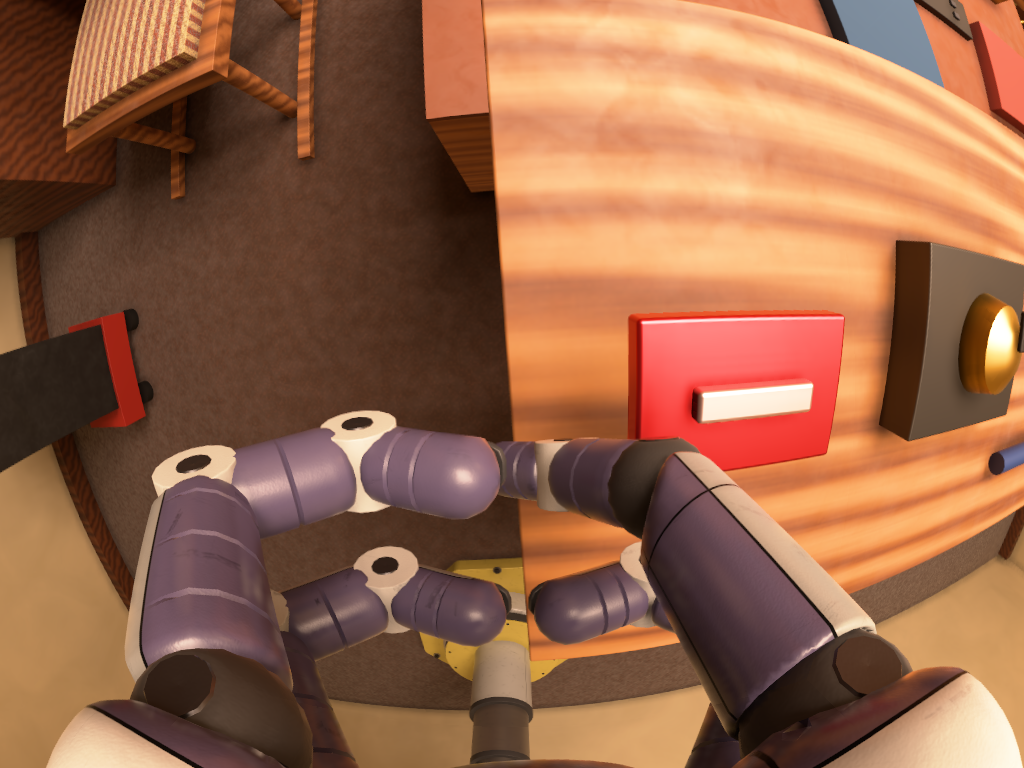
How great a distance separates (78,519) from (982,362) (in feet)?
8.070

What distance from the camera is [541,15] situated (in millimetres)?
182

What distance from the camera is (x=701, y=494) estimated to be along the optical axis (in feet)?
0.283

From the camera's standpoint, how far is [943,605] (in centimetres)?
133.7

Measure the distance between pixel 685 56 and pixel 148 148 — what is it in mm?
1489

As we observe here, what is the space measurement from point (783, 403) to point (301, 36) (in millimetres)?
1288

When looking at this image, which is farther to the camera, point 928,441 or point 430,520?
point 430,520

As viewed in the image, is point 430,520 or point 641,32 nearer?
point 641,32

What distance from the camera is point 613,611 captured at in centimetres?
13.7

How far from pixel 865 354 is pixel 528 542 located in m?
0.270

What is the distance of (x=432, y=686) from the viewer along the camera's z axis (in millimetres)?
1429

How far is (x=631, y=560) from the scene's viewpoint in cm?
15.3

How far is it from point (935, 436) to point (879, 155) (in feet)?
0.807

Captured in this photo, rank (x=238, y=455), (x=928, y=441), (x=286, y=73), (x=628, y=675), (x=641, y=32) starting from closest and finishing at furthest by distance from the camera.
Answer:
(x=238, y=455) → (x=641, y=32) → (x=928, y=441) → (x=286, y=73) → (x=628, y=675)

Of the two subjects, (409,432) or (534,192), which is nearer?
(409,432)

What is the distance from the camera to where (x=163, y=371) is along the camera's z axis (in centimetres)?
106.5

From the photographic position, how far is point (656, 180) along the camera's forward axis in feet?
0.688

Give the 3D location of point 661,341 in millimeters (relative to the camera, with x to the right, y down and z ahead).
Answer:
(49, -14, 136)

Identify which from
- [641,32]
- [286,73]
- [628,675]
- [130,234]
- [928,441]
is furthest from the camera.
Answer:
[628,675]

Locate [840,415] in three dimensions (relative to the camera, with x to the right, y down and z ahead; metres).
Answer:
(0.233, 0.022, 0.249)

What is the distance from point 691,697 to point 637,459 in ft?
6.508

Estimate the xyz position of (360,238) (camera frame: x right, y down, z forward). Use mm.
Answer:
(-367, -353, 976)

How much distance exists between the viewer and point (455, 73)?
0.396 metres
